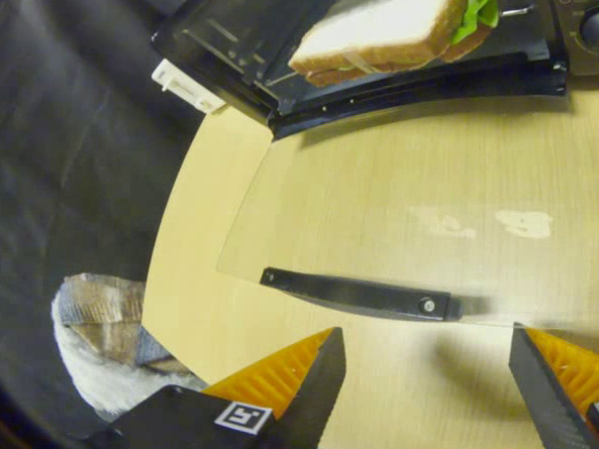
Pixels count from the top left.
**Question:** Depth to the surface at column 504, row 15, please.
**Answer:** I'd estimate 0.132 m.

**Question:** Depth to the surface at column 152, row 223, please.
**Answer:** I'd estimate 0.842 m.

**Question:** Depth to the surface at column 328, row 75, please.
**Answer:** I'd estimate 0.193 m.

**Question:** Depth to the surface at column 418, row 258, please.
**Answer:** I'd estimate 0.216 m.

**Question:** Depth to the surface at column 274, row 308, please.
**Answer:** I'd estimate 0.312 m.

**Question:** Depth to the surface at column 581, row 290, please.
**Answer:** I'd estimate 0.131 m.

